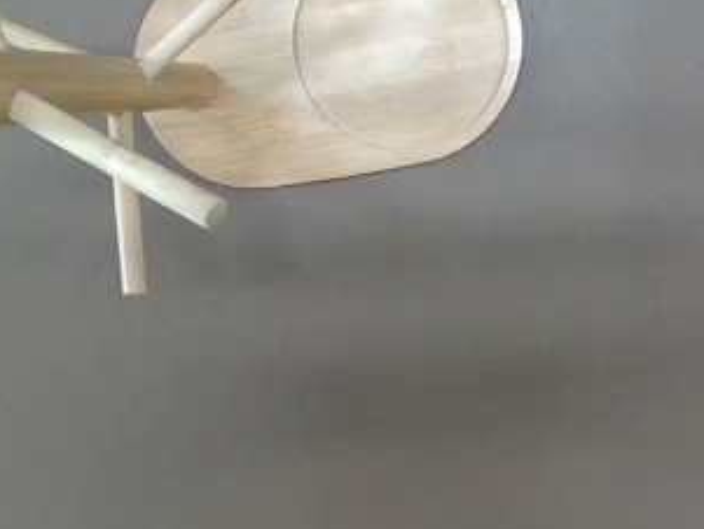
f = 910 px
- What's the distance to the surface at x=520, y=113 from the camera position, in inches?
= 20.1
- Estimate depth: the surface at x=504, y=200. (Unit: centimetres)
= 52.2
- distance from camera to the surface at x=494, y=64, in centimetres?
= 49.7
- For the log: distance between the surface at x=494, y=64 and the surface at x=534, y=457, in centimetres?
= 23.8
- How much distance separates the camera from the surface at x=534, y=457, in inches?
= 21.7
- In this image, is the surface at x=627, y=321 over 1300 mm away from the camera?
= no
